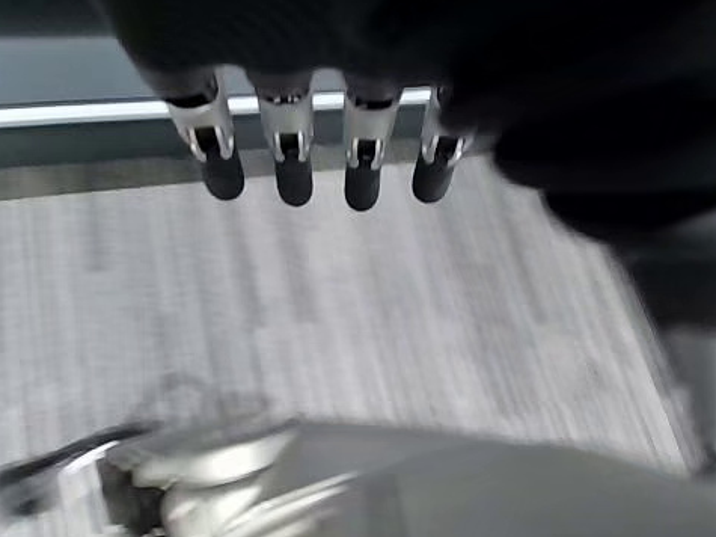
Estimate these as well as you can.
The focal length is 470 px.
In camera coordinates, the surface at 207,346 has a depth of 67.6 cm.
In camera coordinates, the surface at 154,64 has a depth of 9.1 cm.
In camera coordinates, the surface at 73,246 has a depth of 69.0 cm.
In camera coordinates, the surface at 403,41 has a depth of 7.9 cm.
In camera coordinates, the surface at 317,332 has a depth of 73.1 cm.
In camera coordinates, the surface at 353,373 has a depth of 71.9 cm.
